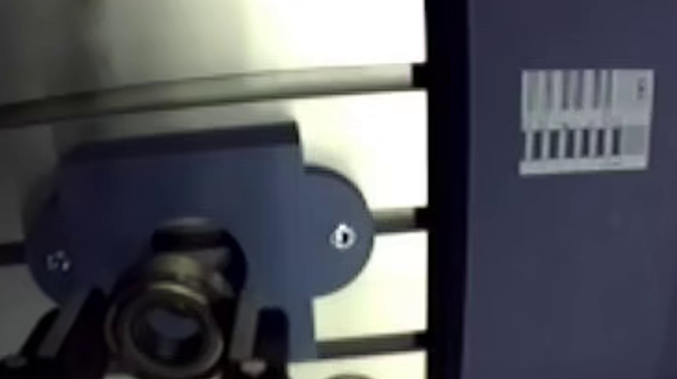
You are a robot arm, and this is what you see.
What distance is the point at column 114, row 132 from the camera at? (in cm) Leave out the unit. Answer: 22
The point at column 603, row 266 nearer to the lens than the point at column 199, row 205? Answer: No.
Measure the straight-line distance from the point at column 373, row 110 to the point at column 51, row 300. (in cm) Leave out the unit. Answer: 13
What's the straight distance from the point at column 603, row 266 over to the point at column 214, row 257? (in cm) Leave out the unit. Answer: 14
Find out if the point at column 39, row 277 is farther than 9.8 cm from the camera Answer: Yes.
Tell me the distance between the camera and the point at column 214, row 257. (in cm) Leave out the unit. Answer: 22
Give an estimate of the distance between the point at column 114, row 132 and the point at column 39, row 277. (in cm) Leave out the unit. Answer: 6
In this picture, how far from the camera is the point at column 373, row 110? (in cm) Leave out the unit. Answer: 23
